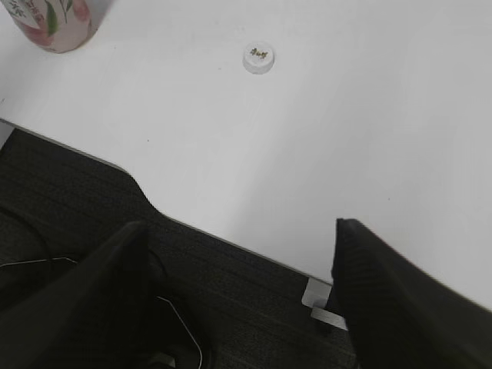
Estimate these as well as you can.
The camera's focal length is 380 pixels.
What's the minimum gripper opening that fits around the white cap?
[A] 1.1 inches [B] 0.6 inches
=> [A]
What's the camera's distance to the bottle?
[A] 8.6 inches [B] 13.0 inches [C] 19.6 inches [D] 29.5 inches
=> [B]
